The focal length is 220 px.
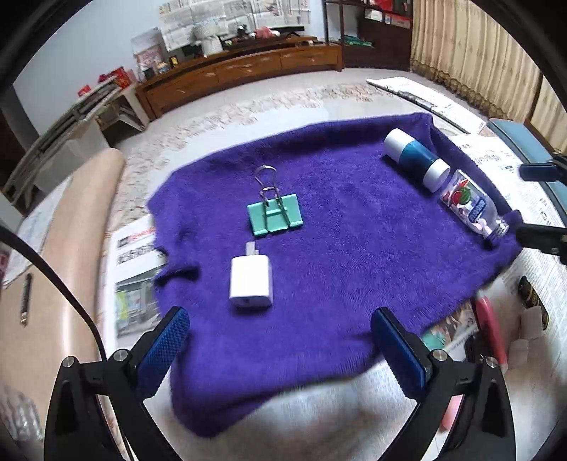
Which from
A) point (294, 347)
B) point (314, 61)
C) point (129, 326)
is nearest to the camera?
point (294, 347)

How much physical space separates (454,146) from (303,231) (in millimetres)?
222

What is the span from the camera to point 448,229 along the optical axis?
164 mm

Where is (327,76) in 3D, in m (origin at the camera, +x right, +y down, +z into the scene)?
(0.421, -1.496, 1.450)

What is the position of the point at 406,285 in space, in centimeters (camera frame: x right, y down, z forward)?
(9.7, 3.0, 14.6)

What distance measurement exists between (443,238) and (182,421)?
26.3 cm

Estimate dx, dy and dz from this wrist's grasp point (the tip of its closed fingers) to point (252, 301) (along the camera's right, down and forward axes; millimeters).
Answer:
(-18, 1, 11)

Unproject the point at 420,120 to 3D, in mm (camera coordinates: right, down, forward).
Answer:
(187, -167, 208)

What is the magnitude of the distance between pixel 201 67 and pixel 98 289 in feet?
6.130

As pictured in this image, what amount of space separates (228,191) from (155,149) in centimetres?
22.6

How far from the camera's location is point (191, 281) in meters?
0.154

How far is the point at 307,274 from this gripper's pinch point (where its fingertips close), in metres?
0.040

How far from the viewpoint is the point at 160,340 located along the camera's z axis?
77 mm

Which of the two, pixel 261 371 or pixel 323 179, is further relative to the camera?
pixel 323 179

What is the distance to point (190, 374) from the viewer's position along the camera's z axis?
0.106 m

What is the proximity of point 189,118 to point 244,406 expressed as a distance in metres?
1.720

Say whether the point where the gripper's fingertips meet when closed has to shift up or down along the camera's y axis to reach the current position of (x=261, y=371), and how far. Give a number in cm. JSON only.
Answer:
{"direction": "down", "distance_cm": 3.3}

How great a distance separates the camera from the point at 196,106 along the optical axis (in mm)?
1394

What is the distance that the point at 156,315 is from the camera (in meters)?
0.164

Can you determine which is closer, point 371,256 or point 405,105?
point 371,256

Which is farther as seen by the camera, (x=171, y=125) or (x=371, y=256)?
(x=171, y=125)

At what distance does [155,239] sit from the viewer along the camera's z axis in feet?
0.532

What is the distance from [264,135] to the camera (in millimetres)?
274

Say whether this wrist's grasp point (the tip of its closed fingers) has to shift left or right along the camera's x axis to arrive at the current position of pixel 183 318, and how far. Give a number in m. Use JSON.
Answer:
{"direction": "left", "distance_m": 0.051}

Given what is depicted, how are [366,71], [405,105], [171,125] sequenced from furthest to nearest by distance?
[366,71] > [171,125] > [405,105]

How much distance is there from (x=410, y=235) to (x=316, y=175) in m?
0.111

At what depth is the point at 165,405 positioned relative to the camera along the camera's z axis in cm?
12.2
